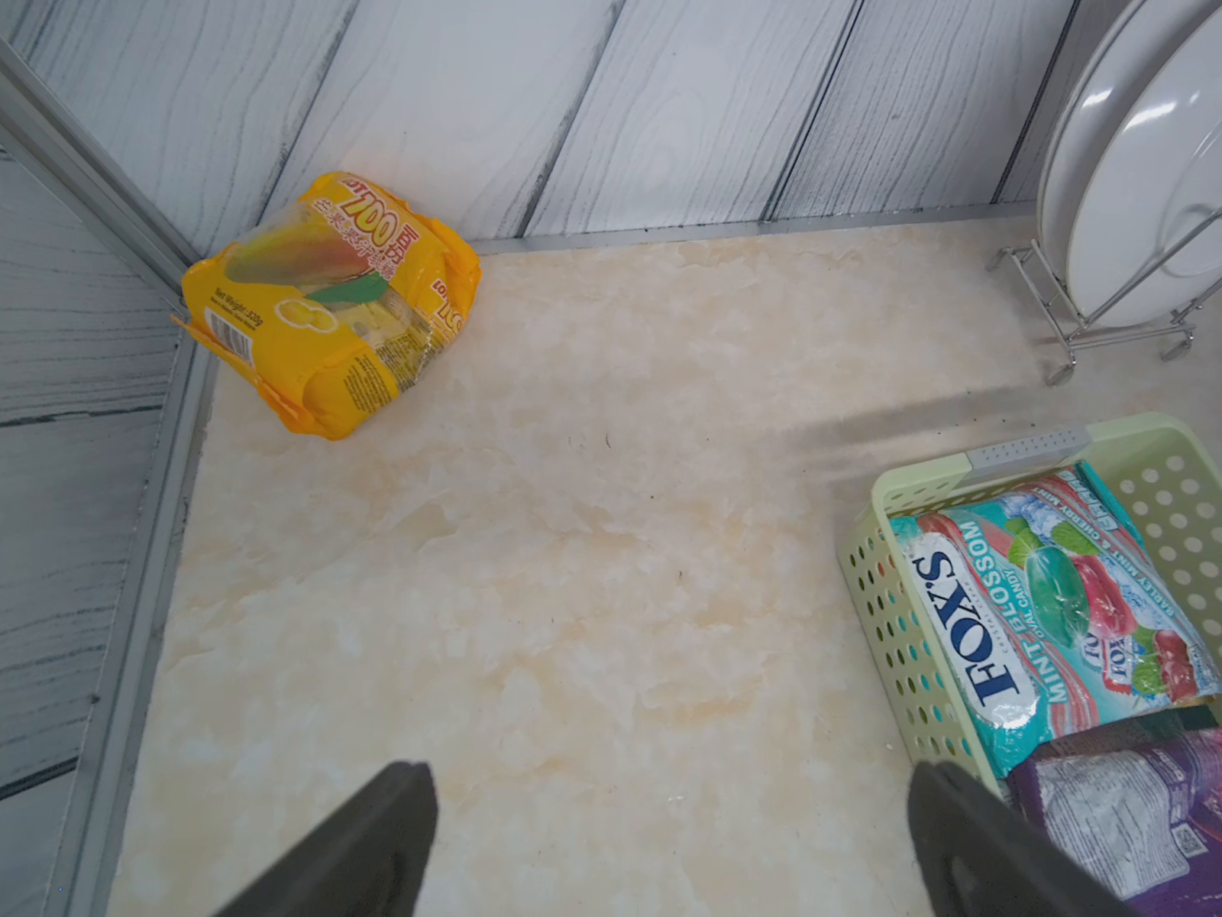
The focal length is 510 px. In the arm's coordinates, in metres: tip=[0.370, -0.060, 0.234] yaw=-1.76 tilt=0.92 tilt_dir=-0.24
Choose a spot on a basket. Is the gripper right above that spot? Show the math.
Basket: at (1145, 475)
Going straight down, the gripper lands at: (631, 759)
Offset right in the image ≈ 0.324 m
Offset up in the image ≈ 0.153 m
Image right, in the arm's axes = (cos(yaw), sin(yaw)) = (cos(-1.76), sin(-1.76)) = (-0.188, -0.982)
Image up, in the arm's axes = (-sin(yaw), cos(yaw)) = (0.982, -0.188)
Move = offset right × image right + offset up × image up = 0.324 × (-0.188, -0.982) + 0.153 × (0.982, -0.188) = (0.089, -0.347) m
Target = tip + move = (0.370, -0.060) + (0.089, -0.347) = (0.459, -0.407) m
Length of the move = √(0.089² + (-0.347)²) = 0.358 m
Lined up (within 0.02 m)? 0.358 ≥ 0.02, so no
